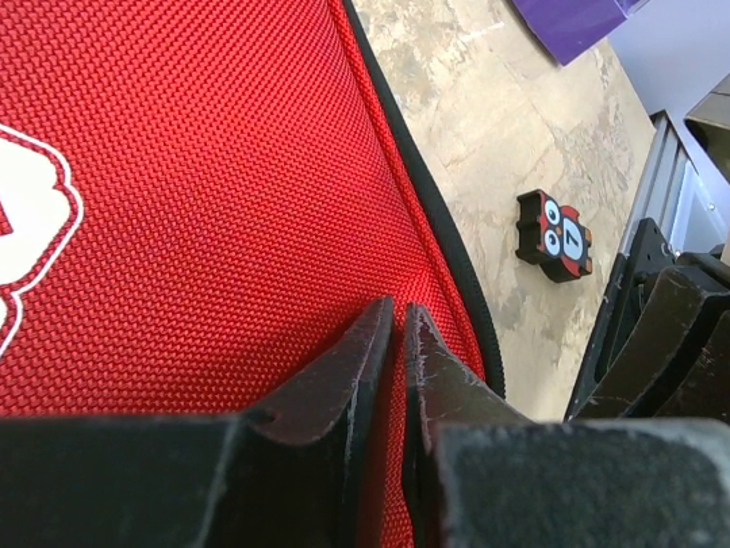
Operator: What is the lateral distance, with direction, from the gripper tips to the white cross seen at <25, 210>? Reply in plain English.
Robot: The arm's lateral step to align the jaws with the white cross seen at <25, 210> is 61 millimeters to the left.
